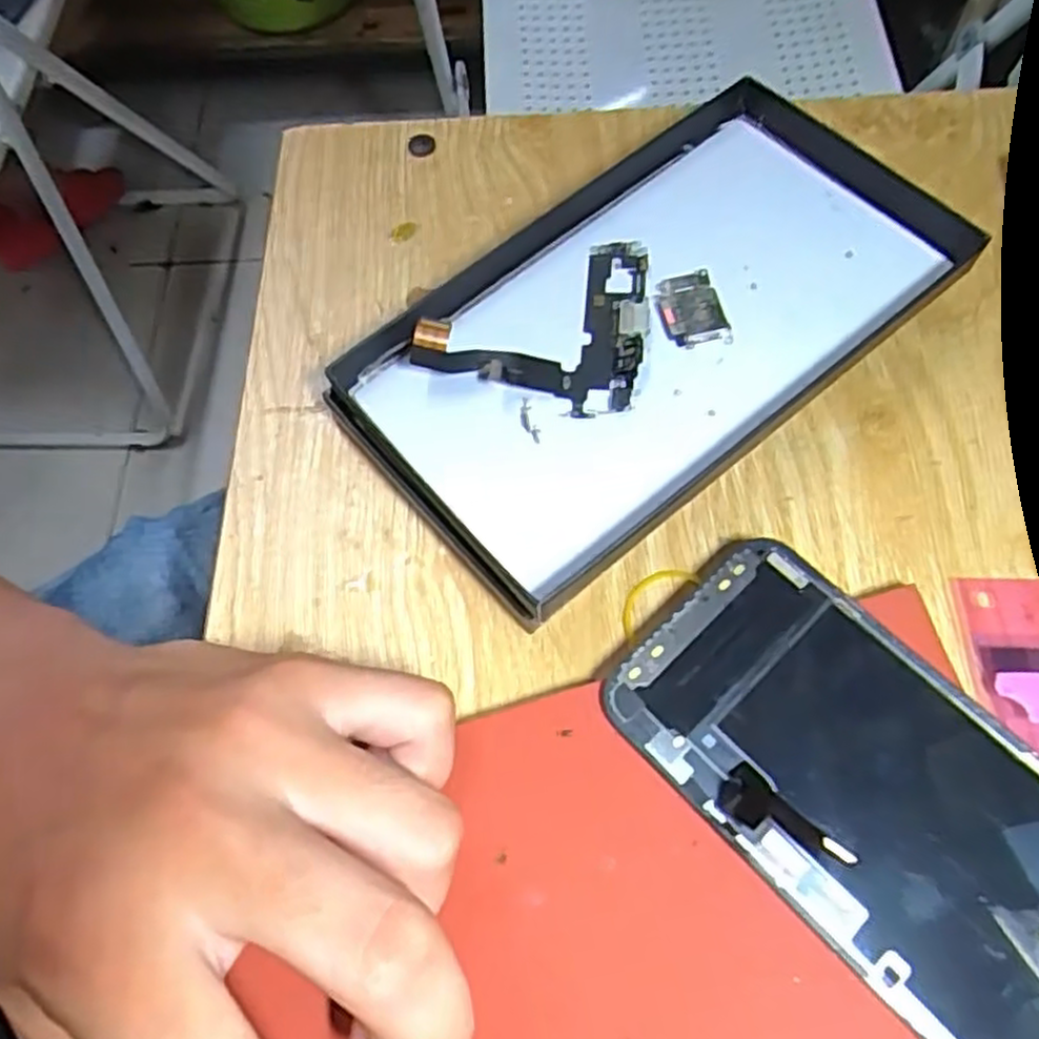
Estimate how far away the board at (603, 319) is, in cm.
24.0
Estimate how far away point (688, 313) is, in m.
0.237
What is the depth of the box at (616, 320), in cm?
24.6
